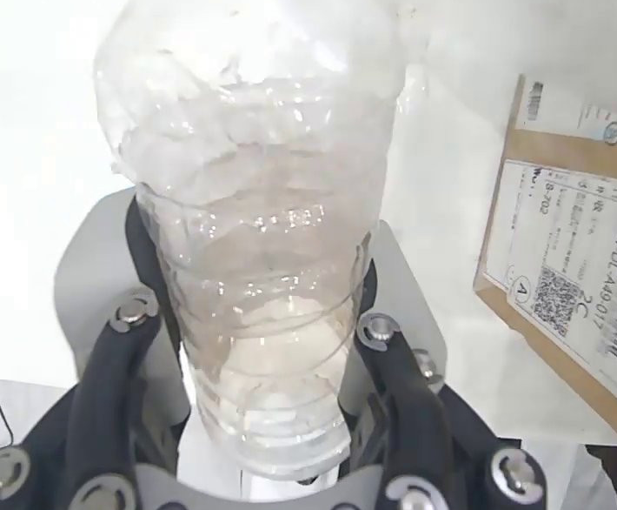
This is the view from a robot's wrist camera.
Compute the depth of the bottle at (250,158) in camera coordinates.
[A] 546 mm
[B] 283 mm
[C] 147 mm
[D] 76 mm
D
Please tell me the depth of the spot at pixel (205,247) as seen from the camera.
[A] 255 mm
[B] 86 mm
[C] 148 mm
B
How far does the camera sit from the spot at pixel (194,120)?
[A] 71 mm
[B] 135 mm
A
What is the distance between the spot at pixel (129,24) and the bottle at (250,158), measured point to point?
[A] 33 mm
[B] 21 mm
A
